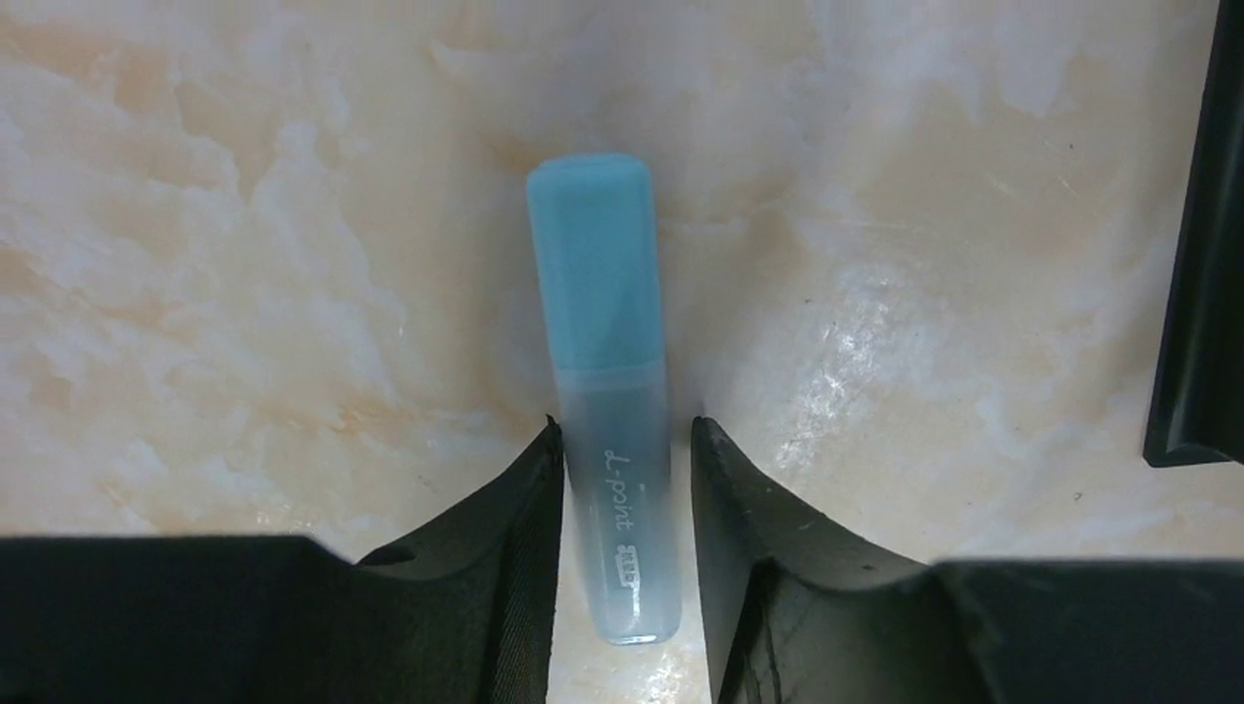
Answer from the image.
For the light blue pen, is its width over 2 inches?
Answer: no
What depth would a depth sensor at the camera report for the light blue pen?
Answer: 4.6 inches
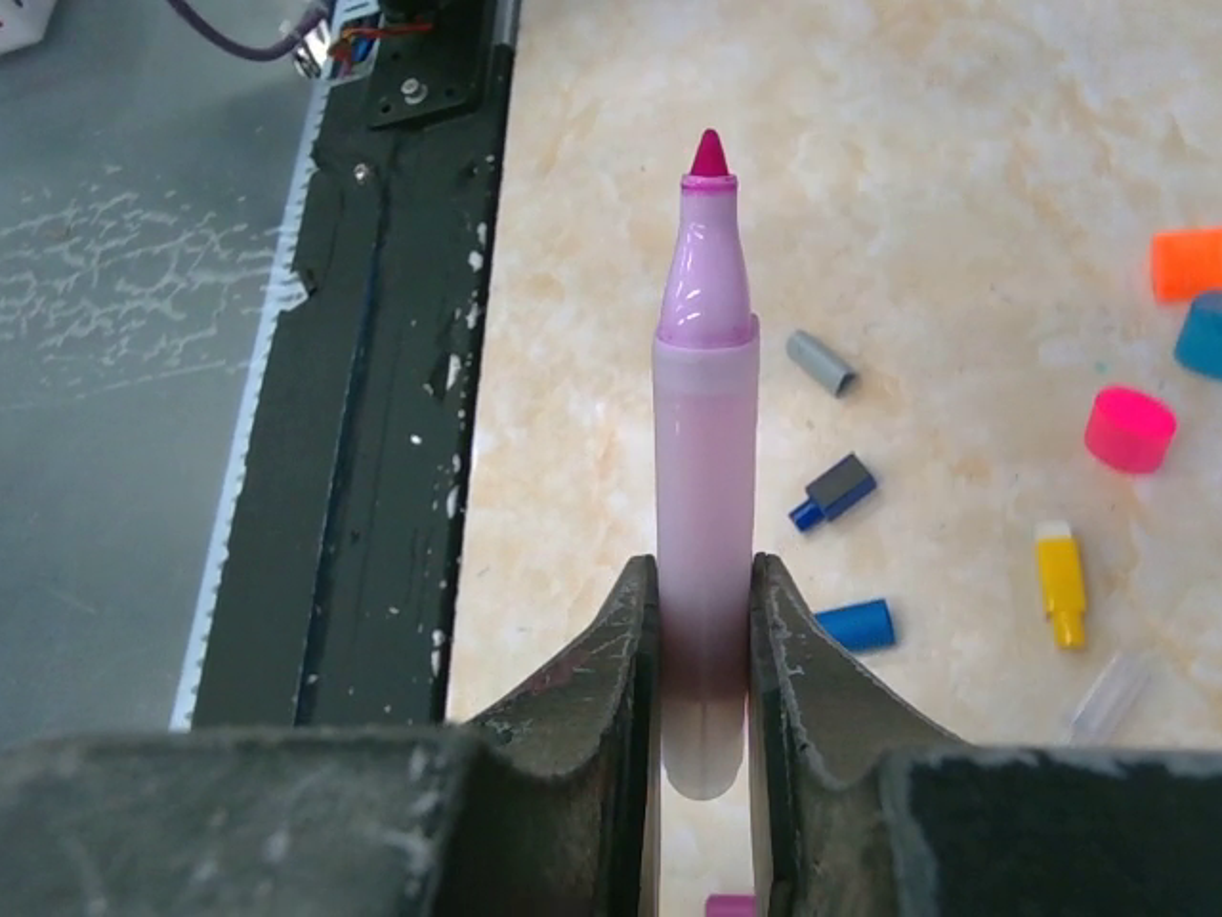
For the red cap at x=1129, y=421, is its width over 2 inches?
Answer: no
What depth would a depth sensor at the camera report for the red cap at x=1129, y=421?
Answer: 10.2 inches
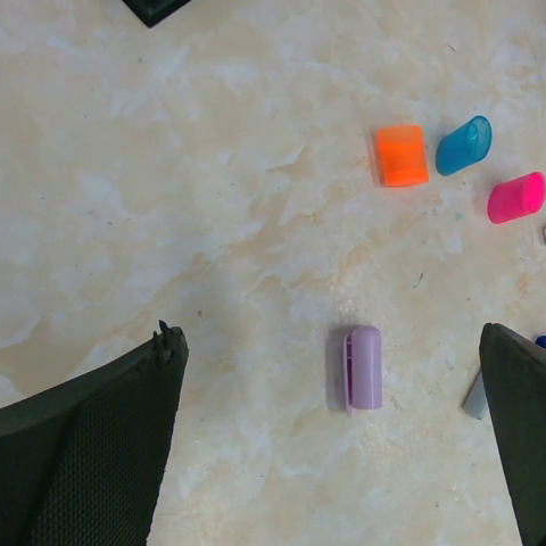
What depth would a depth sensor at the camera report for the purple cap at x=363, y=341?
Answer: 9.5 inches
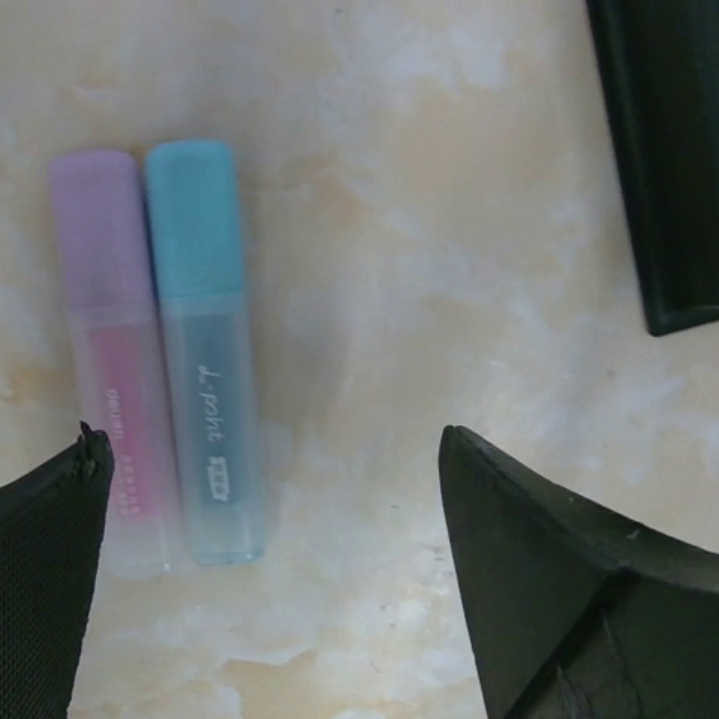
What depth would a depth sensor at the camera report for the pink cap?
Answer: 6.6 inches
